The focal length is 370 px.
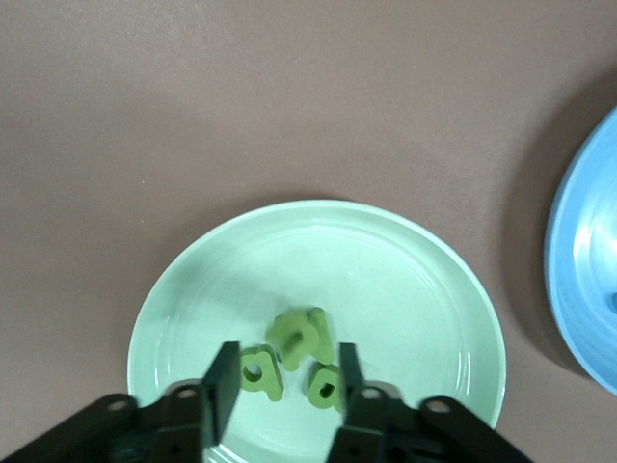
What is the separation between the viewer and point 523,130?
0.199m

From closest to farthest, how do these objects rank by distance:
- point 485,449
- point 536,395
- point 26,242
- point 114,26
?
1. point 485,449
2. point 114,26
3. point 26,242
4. point 536,395

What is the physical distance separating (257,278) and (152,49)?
12.9 cm

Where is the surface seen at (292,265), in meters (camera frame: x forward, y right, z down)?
(0.202, -0.010, 0.016)

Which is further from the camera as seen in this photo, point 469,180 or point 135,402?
point 469,180

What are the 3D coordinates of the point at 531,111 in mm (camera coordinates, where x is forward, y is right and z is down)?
(197, 117, -66)

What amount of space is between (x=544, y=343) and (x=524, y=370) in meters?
0.020

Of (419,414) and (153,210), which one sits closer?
(419,414)

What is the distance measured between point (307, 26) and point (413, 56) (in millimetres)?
56

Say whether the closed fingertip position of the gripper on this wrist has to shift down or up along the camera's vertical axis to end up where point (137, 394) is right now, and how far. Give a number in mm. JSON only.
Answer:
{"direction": "down", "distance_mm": 20}

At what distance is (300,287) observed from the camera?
0.205 m

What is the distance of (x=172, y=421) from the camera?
0.326 feet

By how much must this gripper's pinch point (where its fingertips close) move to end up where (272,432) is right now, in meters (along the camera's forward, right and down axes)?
(0.060, -0.013, 0.057)

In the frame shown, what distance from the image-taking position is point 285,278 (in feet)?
0.668

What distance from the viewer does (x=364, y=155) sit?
0.655ft

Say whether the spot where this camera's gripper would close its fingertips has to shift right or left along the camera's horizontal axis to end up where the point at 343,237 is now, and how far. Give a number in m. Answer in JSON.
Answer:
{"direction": "right", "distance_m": 0.027}

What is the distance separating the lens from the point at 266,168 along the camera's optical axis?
200 millimetres

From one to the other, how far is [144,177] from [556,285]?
0.224 metres

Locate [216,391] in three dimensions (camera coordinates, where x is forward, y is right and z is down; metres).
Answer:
(0.123, -0.031, 0.051)

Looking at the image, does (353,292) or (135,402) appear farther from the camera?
(353,292)

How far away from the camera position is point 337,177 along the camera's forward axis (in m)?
0.201

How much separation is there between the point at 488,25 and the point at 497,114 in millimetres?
44

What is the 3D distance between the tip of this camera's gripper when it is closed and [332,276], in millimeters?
60

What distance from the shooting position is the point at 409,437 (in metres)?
0.105

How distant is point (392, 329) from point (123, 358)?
0.159 metres

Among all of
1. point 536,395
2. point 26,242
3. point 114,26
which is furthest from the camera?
point 536,395

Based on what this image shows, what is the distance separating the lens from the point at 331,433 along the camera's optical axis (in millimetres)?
225
